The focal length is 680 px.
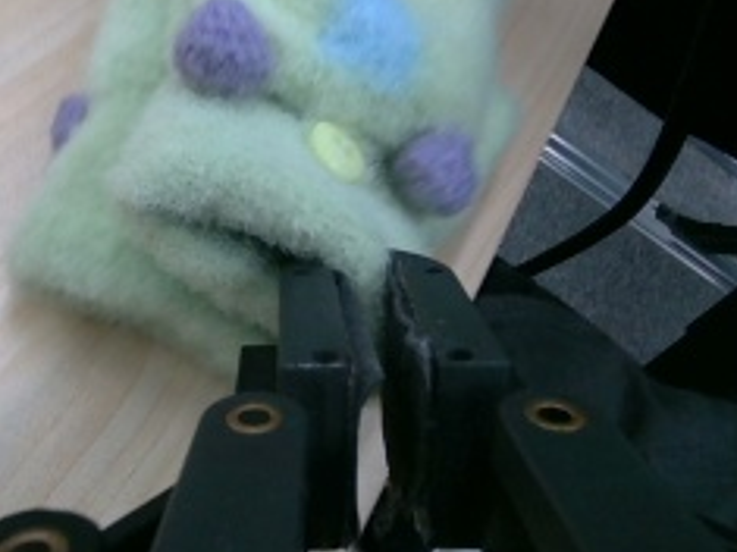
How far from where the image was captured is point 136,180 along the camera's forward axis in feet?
0.308

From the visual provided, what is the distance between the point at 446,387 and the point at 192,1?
73mm

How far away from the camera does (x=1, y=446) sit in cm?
10.7

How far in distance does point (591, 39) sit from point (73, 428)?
0.211 metres

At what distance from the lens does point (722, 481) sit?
26.8cm

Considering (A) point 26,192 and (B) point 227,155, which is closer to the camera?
(B) point 227,155

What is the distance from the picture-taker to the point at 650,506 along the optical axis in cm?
5.3

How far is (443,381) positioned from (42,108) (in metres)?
0.113

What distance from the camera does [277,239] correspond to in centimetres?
9.2

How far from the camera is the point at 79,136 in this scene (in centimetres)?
10.6

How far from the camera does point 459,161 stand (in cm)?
12.5

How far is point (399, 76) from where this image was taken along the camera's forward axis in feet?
0.400

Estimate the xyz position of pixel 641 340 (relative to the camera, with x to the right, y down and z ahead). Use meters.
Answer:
(0.410, 0.096, 1.070)

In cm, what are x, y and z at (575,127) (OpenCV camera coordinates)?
(35.6, -25.9, 120.9)

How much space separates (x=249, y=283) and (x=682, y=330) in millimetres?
1144

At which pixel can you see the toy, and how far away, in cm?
[271, 120], 10.3 cm

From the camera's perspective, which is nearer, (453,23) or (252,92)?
(252,92)

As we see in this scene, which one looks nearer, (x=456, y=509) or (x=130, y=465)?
(x=456, y=509)
